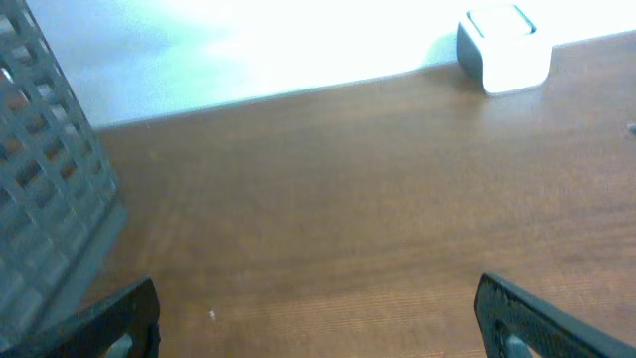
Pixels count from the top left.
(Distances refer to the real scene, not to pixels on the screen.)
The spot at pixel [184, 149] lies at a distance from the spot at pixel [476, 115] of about 16.8 in.
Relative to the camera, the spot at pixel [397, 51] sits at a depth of 22.0 in.
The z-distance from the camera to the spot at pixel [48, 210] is 10.7 in.
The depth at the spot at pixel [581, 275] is 9.0 in.
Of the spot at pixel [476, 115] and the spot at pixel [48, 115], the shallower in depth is the spot at pixel [48, 115].
